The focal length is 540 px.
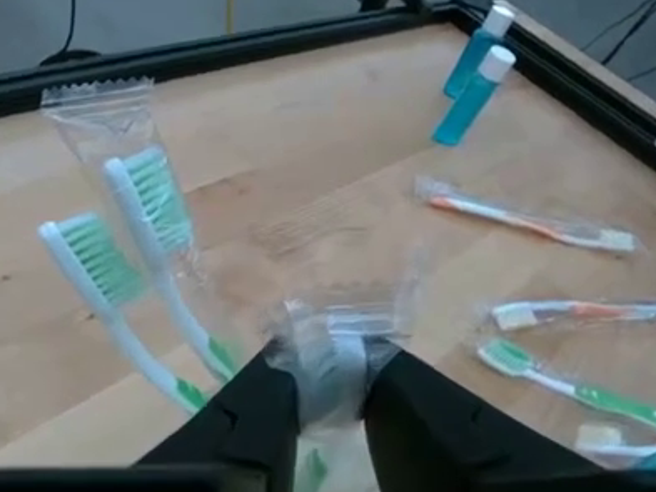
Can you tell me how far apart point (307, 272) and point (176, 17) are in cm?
220.8

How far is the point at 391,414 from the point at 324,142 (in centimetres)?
38.6

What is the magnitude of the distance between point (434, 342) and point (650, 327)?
199 millimetres

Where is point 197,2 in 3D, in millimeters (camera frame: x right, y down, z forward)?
(-581, -1082, 2373)

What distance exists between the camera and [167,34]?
213.4cm

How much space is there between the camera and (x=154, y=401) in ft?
0.868

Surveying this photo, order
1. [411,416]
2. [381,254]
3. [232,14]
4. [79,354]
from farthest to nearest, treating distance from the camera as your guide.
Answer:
[232,14] → [381,254] → [79,354] → [411,416]

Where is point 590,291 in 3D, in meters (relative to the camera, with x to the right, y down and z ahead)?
(0.204, 0.036, 0.442)

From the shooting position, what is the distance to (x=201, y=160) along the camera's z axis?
0.390m

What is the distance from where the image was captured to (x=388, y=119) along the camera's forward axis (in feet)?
1.676

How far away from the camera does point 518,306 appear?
15.71 inches

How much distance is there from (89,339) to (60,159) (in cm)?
14.0

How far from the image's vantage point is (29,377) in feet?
0.821

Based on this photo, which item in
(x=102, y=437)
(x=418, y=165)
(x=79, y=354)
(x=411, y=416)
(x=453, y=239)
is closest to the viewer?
(x=411, y=416)

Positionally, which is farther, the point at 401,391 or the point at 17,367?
the point at 17,367

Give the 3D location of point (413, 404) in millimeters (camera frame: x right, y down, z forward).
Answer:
(12, 22, 75)

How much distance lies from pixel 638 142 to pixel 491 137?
0.635 ft

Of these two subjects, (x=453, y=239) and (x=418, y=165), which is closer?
(x=453, y=239)

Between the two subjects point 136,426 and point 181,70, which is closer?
point 136,426

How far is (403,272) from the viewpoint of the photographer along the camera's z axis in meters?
0.384

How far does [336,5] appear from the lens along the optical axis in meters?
2.800

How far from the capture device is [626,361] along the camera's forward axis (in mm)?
402

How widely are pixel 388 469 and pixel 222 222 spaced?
0.944ft
